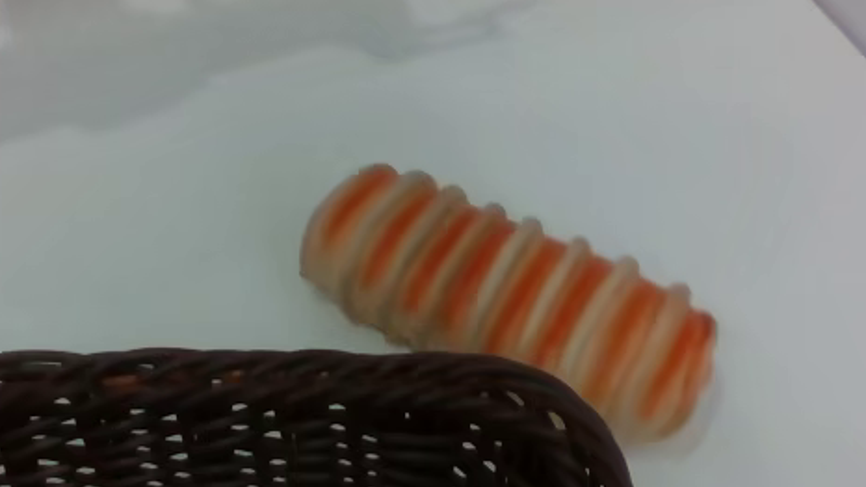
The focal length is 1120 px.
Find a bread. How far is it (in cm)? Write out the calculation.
Pixel: (519, 298)
Edge pixels: (313, 217), (708, 384)
Apparent span = √((708 - 313)² + (384 - 217)²) = 429 px
Actual span ≈ 13.9 cm
Distance from the camera = focal length × actual span / apparent span = 1120 × 13.9 / 429 = 36.3 cm
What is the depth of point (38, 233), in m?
0.409
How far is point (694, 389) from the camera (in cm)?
34.8
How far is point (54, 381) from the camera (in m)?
0.252
